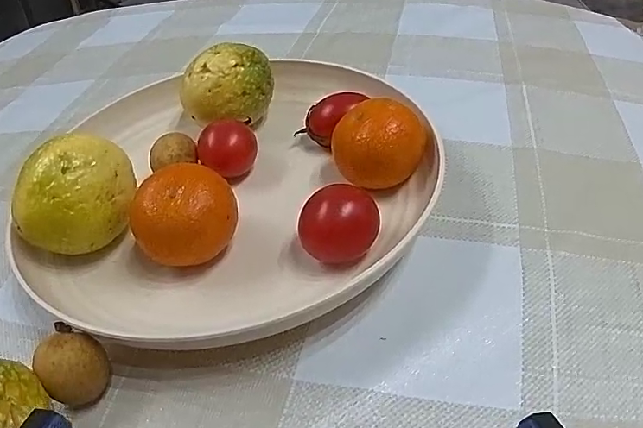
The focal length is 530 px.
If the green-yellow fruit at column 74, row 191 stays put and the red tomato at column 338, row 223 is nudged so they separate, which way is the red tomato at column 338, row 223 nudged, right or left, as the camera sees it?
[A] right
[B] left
[A] right
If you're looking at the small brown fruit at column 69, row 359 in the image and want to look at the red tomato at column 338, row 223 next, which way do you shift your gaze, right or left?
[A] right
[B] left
[A] right
